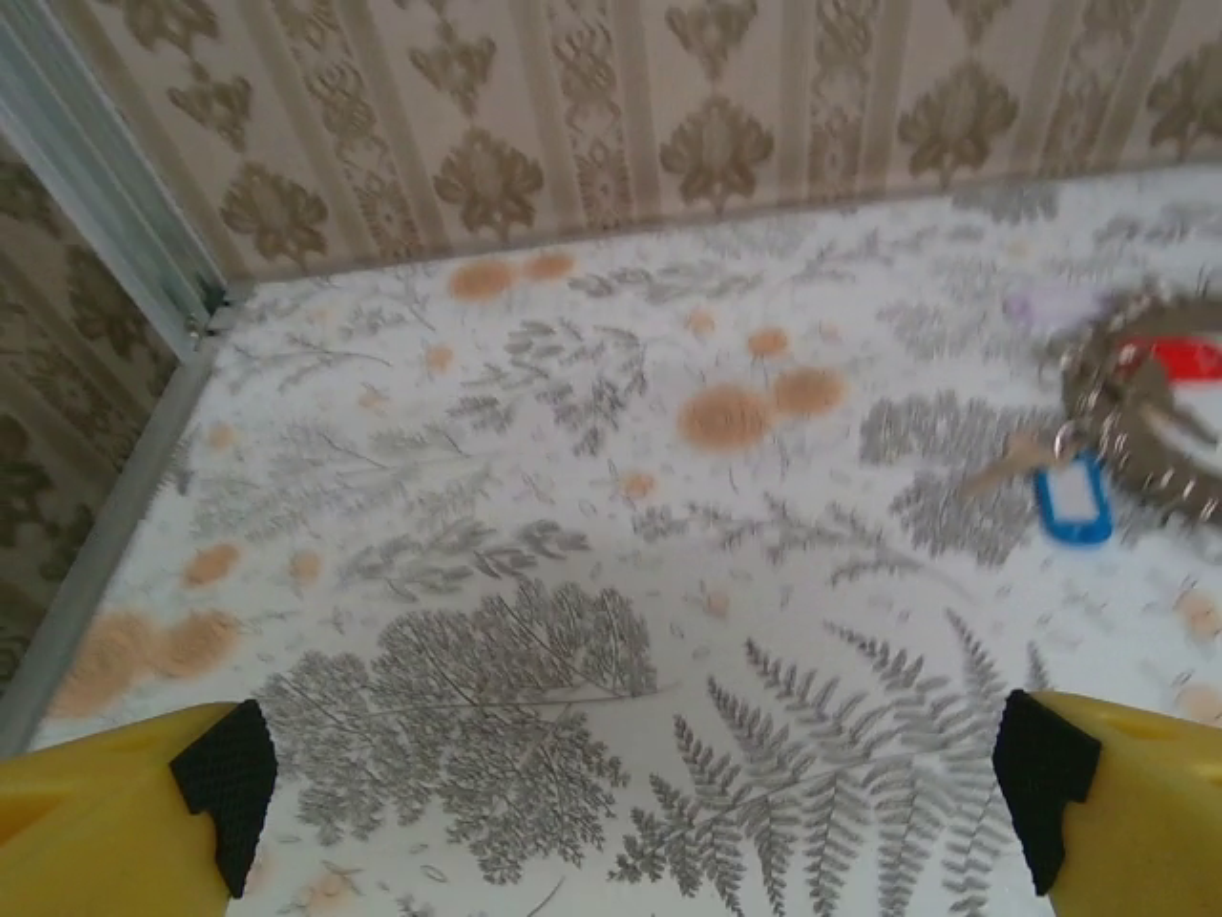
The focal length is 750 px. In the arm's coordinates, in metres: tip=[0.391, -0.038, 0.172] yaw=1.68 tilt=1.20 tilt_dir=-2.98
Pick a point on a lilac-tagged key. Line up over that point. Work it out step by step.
Lilac-tagged key: at (1051, 310)
Where the gripper would land: below the picture
Gap right in the picture ≈ 0.190 m
Gap up in the picture ≈ 0.257 m
Picture right, in the arm's axes = (cos(yaw), sin(yaw)) = (cos(1.68), sin(1.68)) = (-0.109, 0.994)
Picture up, in the arm's axes = (-sin(yaw), cos(yaw)) = (-0.994, -0.109)
Move = gap right · picture right + gap up · picture up = 0.190 · (-0.109, 0.994) + 0.257 · (-0.994, -0.109) = (-0.276, 0.161) m
New position = tip + move = (0.391, -0.038) + (-0.276, 0.161) = (0.115, 0.123) m
Distance to move = √((-0.276)² + 0.161²) = 0.320 m
Lined up before moving (within 0.02 m)? 0.320 ≥ 0.02, so no
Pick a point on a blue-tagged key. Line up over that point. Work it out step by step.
Blue-tagged key: at (1072, 497)
Where the gripper would land: below the picture
Gap right in the picture ≈ 0.157 m
Gap up in the picture ≈ 0.147 m
Picture right, in the arm's axes = (cos(yaw), sin(yaw)) = (cos(1.68), sin(1.68)) = (-0.109, 0.994)
Picture up, in the arm's axes = (-sin(yaw), cos(yaw)) = (-0.994, -0.109)
Move = gap right · picture right + gap up · picture up = 0.157 · (-0.109, 0.994) + 0.147 · (-0.994, -0.109) = (-0.163, 0.140) m
New position = tip + move = (0.391, -0.038) + (-0.163, 0.140) = (0.228, 0.102) m
Distance to move = √((-0.163)² + 0.140²) = 0.215 m
Lined up before moving (within 0.02 m)? 0.215 ≥ 0.02, so no
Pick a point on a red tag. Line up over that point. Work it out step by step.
Red tag: at (1190, 358)
Where the gripper would land: below the picture
Gap right in the picture ≈ 0.232 m
Gap up in the picture ≈ 0.214 m
Picture right, in the arm's axes = (cos(yaw), sin(yaw)) = (cos(1.68), sin(1.68)) = (-0.109, 0.994)
Picture up, in the arm's axes = (-sin(yaw), cos(yaw)) = (-0.994, -0.109)
Move = gap right · picture right + gap up · picture up = 0.232 · (-0.109, 0.994) + 0.214 · (-0.994, -0.109) = (-0.238, 0.207) m
New position = tip + move = (0.391, -0.038) + (-0.238, 0.207) = (0.153, 0.169) m
Distance to move = √((-0.238)² + 0.207²) = 0.315 m
Lined up before moving (within 0.02 m)? 0.315 ≥ 0.02, so no
